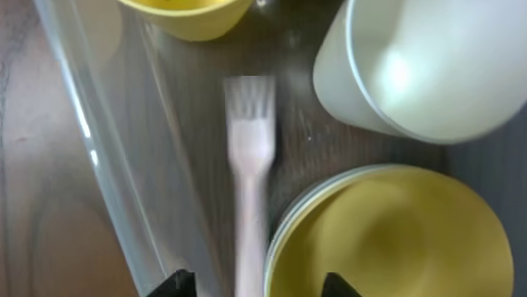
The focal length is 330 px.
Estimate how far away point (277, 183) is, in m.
0.211
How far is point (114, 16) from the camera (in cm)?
18.8
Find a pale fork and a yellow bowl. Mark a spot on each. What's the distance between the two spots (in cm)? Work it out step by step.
Pale fork: pixel (251, 199), depth ≈ 20.5 cm
Yellow bowl: pixel (390, 270), depth ≈ 20.2 cm
Difference in the image plane ≈ 9.6 cm
Depth difference = 20.5 - 20.2 = 0.3 cm
Straight-line distance = sqrt(difference in the image plane^2 + depth difference^2) = sqrt(9.6^2 + 0.3^2) = 9.6 cm
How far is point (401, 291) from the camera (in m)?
0.200
